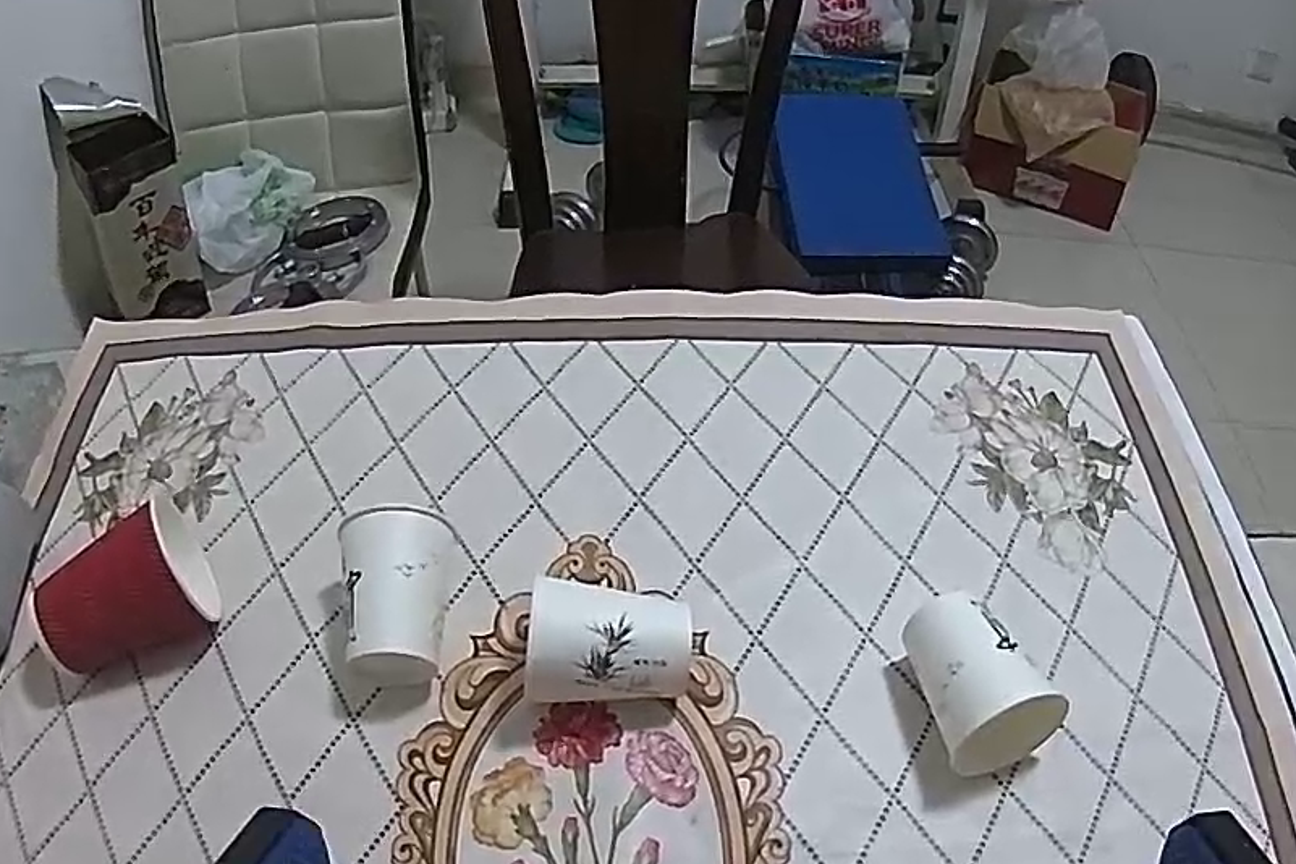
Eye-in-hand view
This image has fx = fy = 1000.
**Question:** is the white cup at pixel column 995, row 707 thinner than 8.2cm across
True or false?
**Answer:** true

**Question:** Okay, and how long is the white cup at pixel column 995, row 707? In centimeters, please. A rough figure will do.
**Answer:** 10

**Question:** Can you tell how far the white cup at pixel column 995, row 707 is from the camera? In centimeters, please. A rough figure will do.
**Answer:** 52

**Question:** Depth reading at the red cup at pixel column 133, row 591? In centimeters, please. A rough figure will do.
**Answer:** 51

